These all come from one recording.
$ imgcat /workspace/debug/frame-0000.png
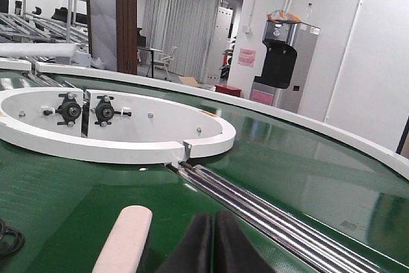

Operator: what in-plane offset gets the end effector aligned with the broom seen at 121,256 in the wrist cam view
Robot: 3 inches left and 5 inches down
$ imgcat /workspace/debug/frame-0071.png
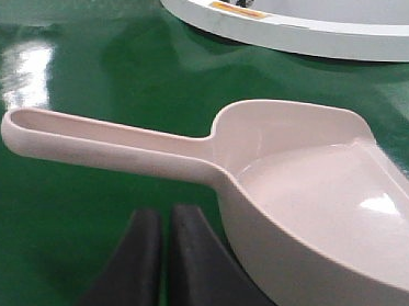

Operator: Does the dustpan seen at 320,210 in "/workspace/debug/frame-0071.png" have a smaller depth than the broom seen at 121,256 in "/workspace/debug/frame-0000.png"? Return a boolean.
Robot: False
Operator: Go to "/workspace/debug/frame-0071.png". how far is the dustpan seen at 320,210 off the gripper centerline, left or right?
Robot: 4 inches right
